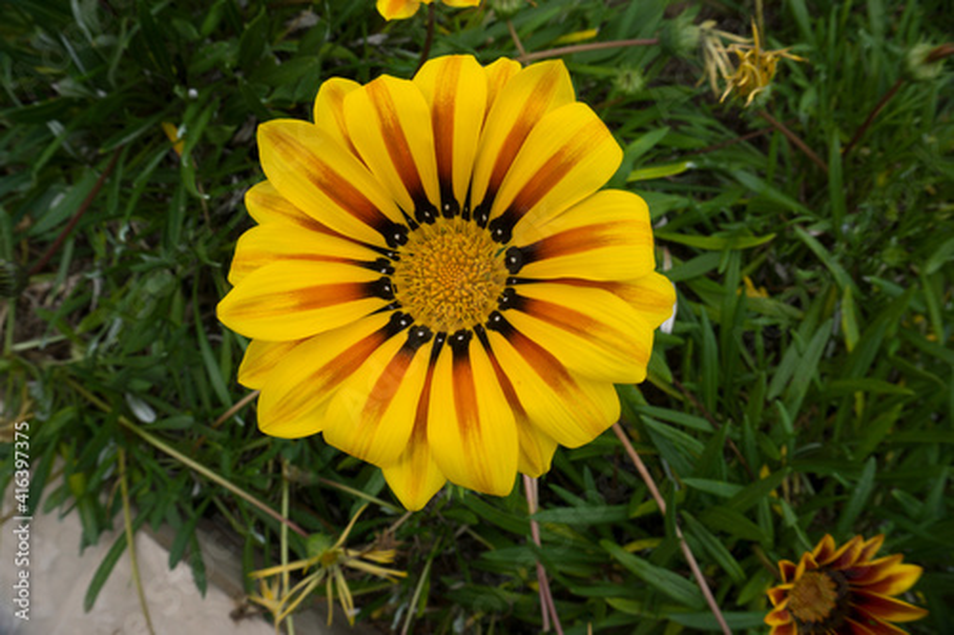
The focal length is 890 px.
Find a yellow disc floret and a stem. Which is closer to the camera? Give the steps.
Yellow disc floret: pixel (449, 275), depth: about 16.5 cm
Stem: pixel (189, 462), depth: about 20.5 cm
Depths: 16.5 < 20.5
Closer: yellow disc floret
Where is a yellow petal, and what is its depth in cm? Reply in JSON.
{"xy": [300, 300], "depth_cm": 14.3}
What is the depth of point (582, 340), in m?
0.14
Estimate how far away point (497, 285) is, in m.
0.16
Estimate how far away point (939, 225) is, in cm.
21.2
